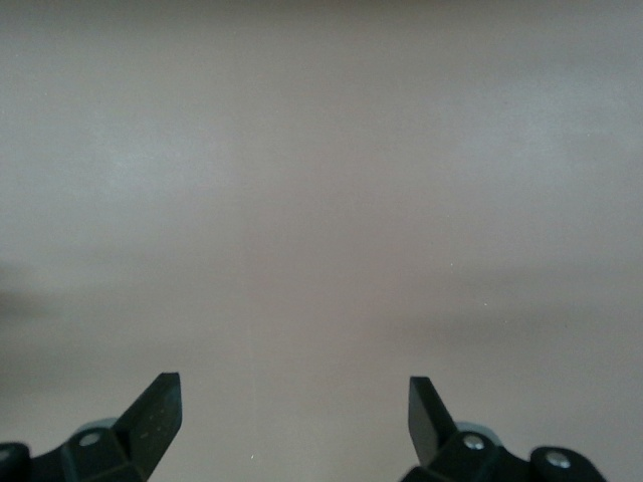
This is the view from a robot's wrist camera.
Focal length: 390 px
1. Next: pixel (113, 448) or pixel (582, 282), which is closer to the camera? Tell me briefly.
Pixel (113, 448), I think.
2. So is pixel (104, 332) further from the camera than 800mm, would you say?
no
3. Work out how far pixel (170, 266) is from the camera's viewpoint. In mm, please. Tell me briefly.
Roughly 571mm from the viewpoint.
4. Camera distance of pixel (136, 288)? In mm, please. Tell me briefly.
It's about 575mm away.
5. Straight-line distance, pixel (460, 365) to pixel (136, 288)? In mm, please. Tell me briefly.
It's about 500mm.
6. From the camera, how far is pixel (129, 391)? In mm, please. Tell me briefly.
Roughly 594mm.
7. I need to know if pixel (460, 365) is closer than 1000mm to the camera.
yes
